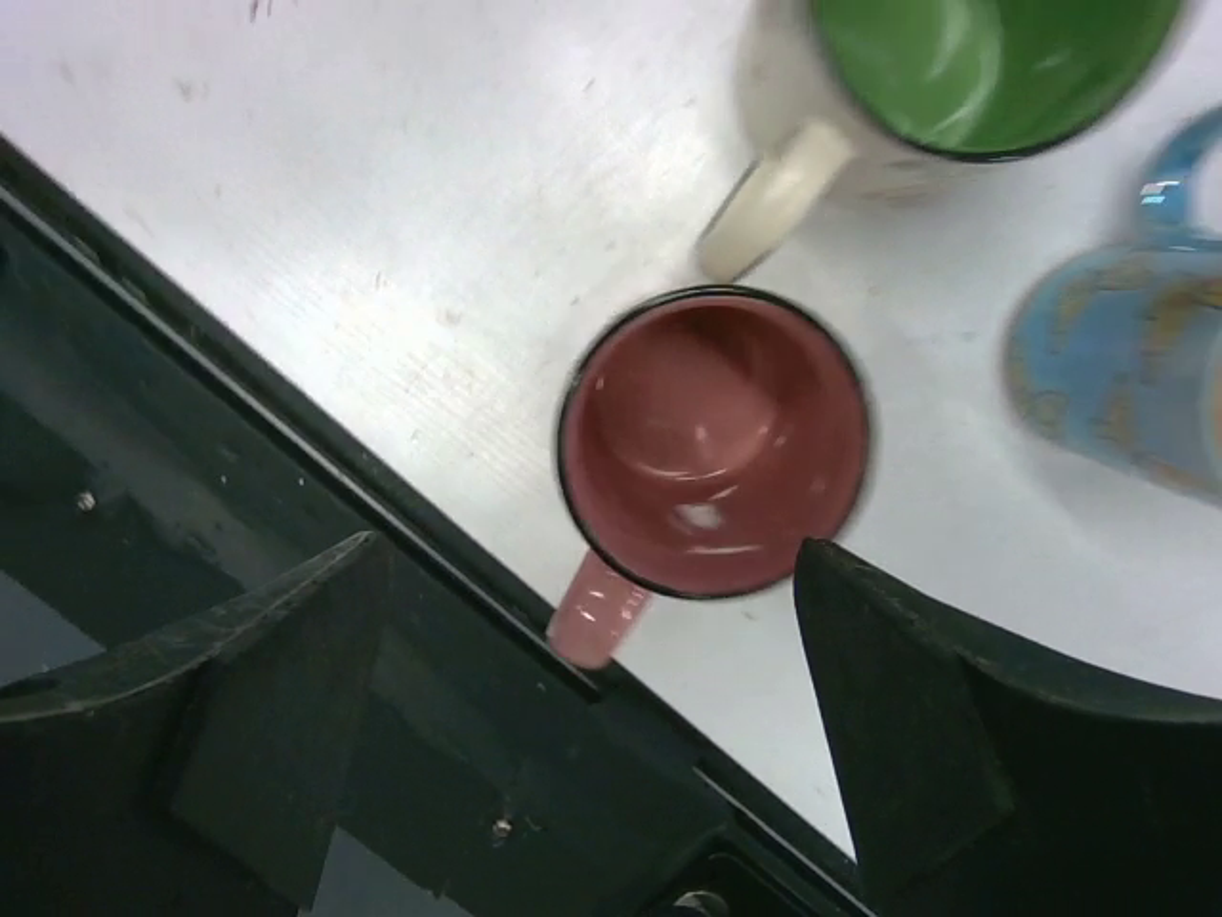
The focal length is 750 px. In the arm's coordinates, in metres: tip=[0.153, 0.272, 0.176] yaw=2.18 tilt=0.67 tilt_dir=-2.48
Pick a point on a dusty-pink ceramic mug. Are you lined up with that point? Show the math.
Dusty-pink ceramic mug: pixel (713, 446)
Spot straight below the gripper: (613, 424)
Error right in the picture ≈ 0.040 m
Error up in the picture ≈ -0.006 m
Picture right, in the arm's axes = (cos(yaw), sin(yaw)) = (cos(2.18), sin(2.18)) = (-0.572, 0.820)
Picture up, in the arm's axes = (-sin(yaw), cos(yaw)) = (-0.820, -0.572)
Move = error right × picture right + error up × picture up = 0.040 × (-0.572, 0.820) + (-0.006) × (-0.820, -0.572) = (-0.018, 0.036) m
Goal = tip + move = (0.153, 0.272) + (-0.018, 0.036) = (0.135, 0.308) m
Length of the move = √((-0.018)² + 0.036²) = 0.040 m
Lined up (within 0.02 m)? 0.040 ≥ 0.02, so no
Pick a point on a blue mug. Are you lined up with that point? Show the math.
Blue mug: pixel (1127, 363)
Spot straight below the gripper: (613, 424)
Error right in the picture ≈ 0.161 m
Error up in the picture ≈ 0.033 m
Picture right, in the arm's axes = (cos(yaw), sin(yaw)) = (cos(2.18), sin(2.18)) = (-0.572, 0.820)
Picture up, in the arm's axes = (-sin(yaw), cos(yaw)) = (-0.820, -0.572)
Move = error right × picture right + error up × picture up = 0.161 × (-0.572, 0.820) + 0.033 × (-0.820, -0.572) = (-0.119, 0.113) m
Goal = tip + move = (0.153, 0.272) + (-0.119, 0.113) = (0.034, 0.385) m
Length of the move = √((-0.119)² + 0.113²) = 0.164 m
Lined up (within 0.02 m)? 0.164 ≥ 0.02, so no
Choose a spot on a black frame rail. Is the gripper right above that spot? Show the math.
Black frame rail: pixel (287, 440)
Spot straight below the gripper: (613, 424)
Error right in the picture ≈ -0.144 m
Error up in the picture ≈ -0.011 m
Picture right, in the arm's axes = (cos(yaw), sin(yaw)) = (cos(2.18), sin(2.18)) = (-0.572, 0.820)
Picture up, in the arm's axes = (-sin(yaw), cos(yaw)) = (-0.820, -0.572)
Move = error right × picture right + error up × picture up = -0.144 × (-0.572, 0.820) + (-0.011) × (-0.820, -0.572) = (0.091, -0.112) m
Goal = tip + move = (0.153, 0.272) + (0.091, -0.112) = (0.244, 0.160) m
Length of the move = √(0.091² + (-0.112)²) = 0.144 m
Lined up (within 0.02 m)? 0.144 ≥ 0.02, so no
